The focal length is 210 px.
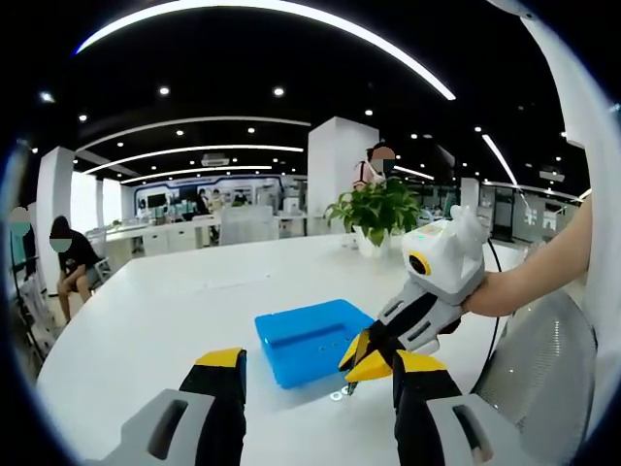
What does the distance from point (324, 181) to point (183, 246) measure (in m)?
2.497

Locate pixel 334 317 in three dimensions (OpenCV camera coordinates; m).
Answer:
(0.024, 0.123, 0.367)

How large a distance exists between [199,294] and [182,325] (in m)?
0.159

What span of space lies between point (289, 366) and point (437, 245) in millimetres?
204

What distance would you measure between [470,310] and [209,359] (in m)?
0.217

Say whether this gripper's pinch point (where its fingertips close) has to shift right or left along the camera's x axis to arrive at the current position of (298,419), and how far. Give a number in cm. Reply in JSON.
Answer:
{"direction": "left", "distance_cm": 3.0}

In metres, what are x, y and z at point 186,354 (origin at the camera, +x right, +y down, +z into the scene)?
(-0.227, 0.174, 0.260)

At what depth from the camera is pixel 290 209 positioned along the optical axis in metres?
3.637

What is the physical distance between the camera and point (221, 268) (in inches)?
27.51

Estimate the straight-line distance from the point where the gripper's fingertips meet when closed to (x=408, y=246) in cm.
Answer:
11.6

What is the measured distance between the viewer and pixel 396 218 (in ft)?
2.399

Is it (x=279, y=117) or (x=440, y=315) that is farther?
(x=279, y=117)

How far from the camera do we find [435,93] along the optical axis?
1923 millimetres

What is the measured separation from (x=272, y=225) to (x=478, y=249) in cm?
182.0

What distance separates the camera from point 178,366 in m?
0.229

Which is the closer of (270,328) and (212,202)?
(270,328)

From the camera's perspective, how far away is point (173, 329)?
0.318 m

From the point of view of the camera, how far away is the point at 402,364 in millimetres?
85

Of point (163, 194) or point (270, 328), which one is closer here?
point (270, 328)

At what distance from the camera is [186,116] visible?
2437 mm

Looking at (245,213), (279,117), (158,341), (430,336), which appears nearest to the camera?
(430,336)

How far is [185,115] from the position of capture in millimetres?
2401

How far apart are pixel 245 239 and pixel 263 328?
1.502 meters

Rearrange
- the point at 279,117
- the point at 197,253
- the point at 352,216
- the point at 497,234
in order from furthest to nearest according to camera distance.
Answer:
1. the point at 497,234
2. the point at 279,117
3. the point at 197,253
4. the point at 352,216

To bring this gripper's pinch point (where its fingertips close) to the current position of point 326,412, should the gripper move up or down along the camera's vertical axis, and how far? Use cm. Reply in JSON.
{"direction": "down", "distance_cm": 13.3}

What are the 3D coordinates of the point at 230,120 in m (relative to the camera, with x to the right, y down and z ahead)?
(-1.781, -2.575, 3.133)

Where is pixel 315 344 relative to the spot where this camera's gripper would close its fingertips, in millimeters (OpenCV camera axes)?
(-12, 97, 206)
